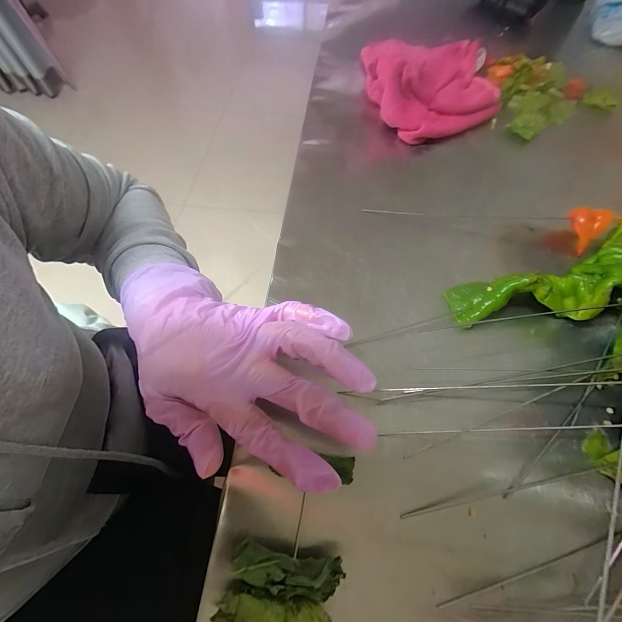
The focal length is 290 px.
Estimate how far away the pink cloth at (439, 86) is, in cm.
33.2
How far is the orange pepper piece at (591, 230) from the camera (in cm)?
25.5
